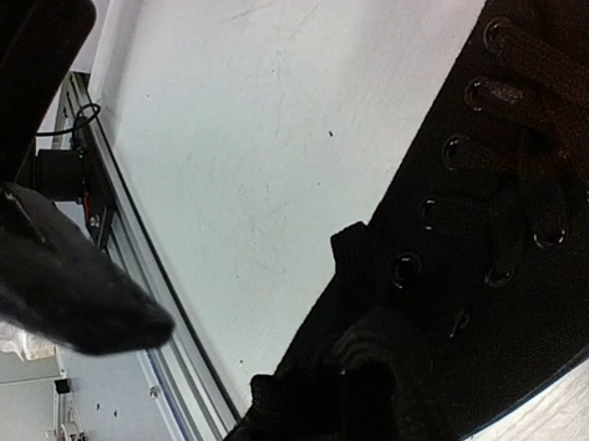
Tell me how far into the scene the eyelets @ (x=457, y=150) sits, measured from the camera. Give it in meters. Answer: 0.103 meters.
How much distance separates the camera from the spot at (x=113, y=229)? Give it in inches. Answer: 16.4 inches.
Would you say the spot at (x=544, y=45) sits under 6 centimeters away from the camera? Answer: No.
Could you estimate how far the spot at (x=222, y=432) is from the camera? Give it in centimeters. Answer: 26.0 centimeters.
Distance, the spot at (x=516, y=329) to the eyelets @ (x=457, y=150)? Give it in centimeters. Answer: 4.8 centimeters.
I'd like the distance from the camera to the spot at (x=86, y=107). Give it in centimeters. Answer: 50.1 centimeters.
